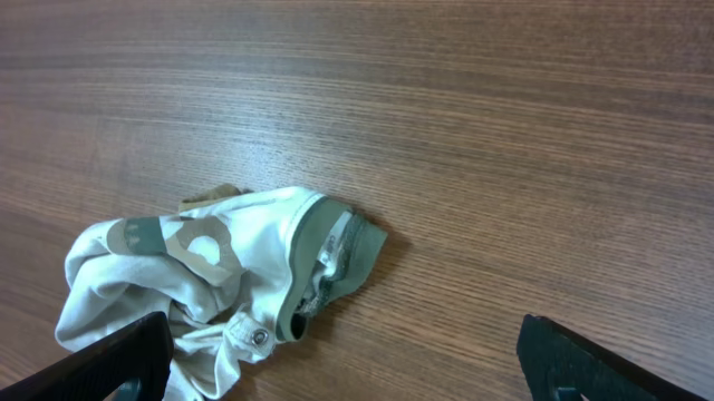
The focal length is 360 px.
Q1. Pixel (377, 283) or pixel (81, 39): which one is farther away from the camera?
A1. pixel (81, 39)

Q2. Pixel (138, 46) or pixel (469, 307): which one is farther away from the camera?
A2. pixel (138, 46)

Q3. Pixel (243, 276) or pixel (588, 188): which one is farther away from the camera?
A3. pixel (243, 276)

Q4. How far away from the viewer does pixel (515, 30) sit? No need to be exact.
A4. approximately 21 cm

Q5. Distance of pixel (469, 307) relative to pixel (515, 30)? No need to be exact.
A5. approximately 16 cm

